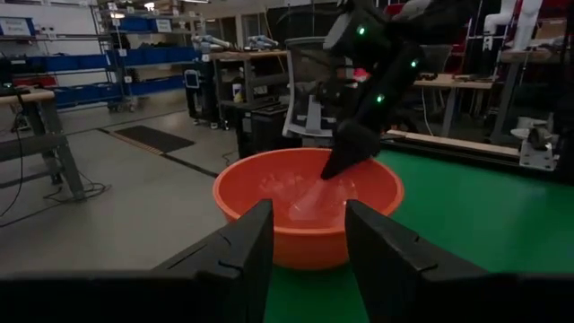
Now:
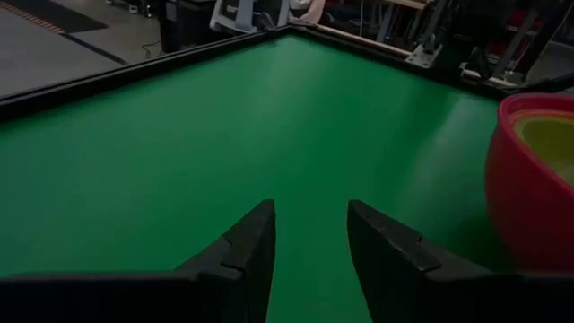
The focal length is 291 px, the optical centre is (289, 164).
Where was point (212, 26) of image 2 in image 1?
[284, 134]
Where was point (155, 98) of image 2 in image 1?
hidden
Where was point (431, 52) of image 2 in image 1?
[544, 148]
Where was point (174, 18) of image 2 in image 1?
[249, 130]
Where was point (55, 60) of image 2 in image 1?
[155, 177]
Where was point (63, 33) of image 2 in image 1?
[162, 154]
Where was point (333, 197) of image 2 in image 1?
out of view
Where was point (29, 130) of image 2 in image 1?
hidden
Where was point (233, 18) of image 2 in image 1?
[303, 125]
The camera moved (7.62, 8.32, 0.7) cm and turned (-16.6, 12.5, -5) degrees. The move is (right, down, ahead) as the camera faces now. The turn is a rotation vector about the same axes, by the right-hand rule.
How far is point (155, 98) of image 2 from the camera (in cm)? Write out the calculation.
In image 1: hidden, so can't triangulate
Estimated depth ~ 38.1 cm
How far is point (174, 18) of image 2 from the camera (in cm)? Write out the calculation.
In image 1: (249, 130)
Lens distortion: small
Without the rotation = (249, 130) rotated by (16.6, -12.5, 5) degrees = (182, 27)
Parallax in y = 27 - 18 = 9 px, too small to triangulate
Estimated depth ~ 245.6 cm
